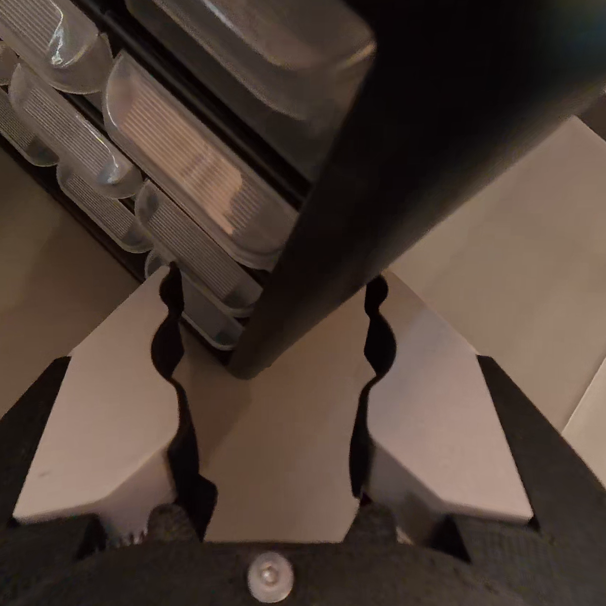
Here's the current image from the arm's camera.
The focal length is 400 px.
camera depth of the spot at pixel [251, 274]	11.4 centimeters.
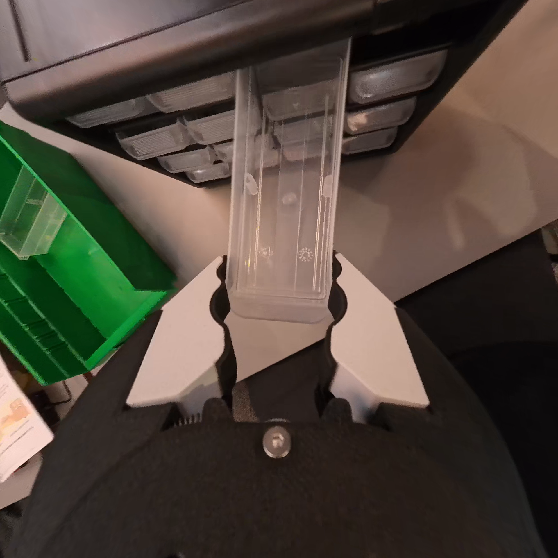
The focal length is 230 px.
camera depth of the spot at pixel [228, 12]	10.2 centimeters.
